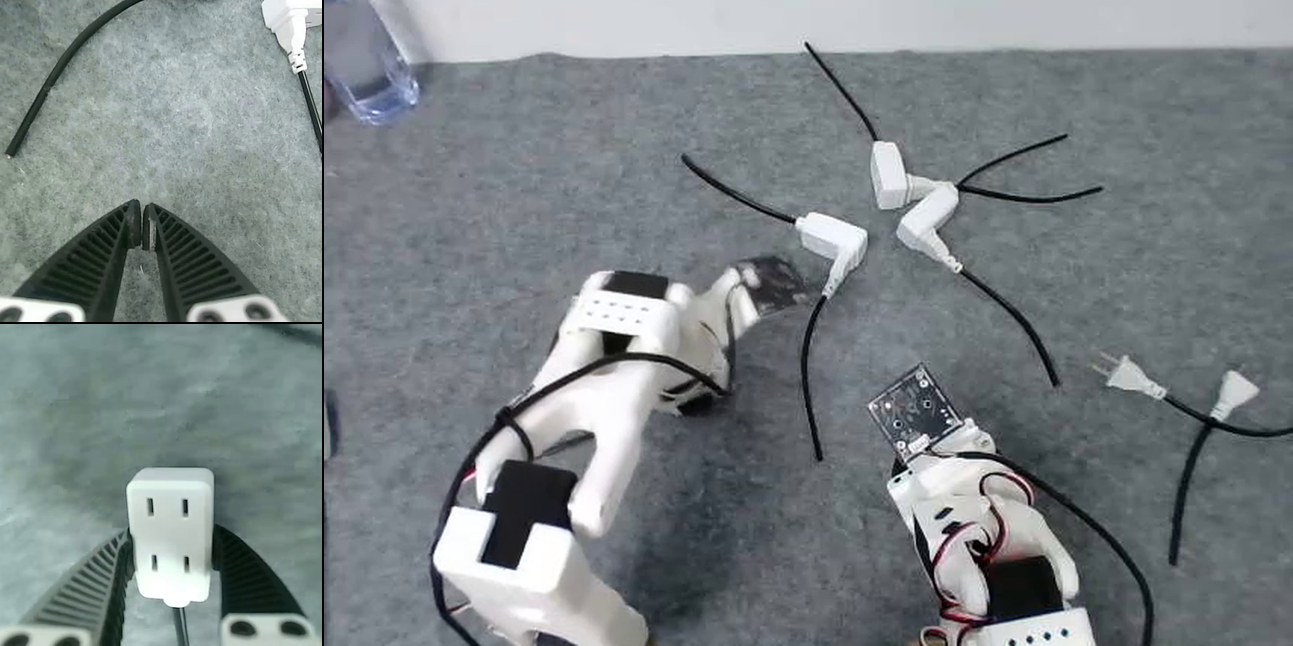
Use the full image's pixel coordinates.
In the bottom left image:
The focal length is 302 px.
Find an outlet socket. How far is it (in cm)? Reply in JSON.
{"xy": [170, 500], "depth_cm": 10.4}
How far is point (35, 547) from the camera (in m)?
0.137
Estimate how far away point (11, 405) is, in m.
0.119
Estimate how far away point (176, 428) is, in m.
0.116
